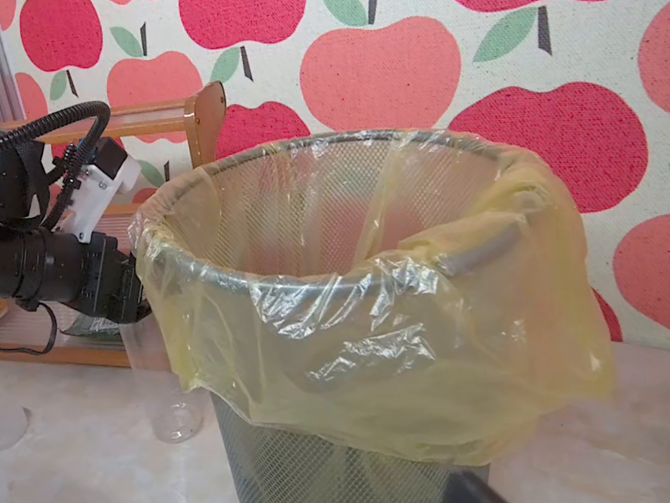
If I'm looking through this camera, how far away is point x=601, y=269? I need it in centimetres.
67.3 cm.
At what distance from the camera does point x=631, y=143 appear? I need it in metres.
0.617 m.
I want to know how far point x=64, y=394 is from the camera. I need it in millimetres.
576 mm.
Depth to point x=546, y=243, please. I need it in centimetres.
27.8 cm.
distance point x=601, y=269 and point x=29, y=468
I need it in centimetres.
66.1 cm.
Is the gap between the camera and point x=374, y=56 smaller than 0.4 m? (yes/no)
No.
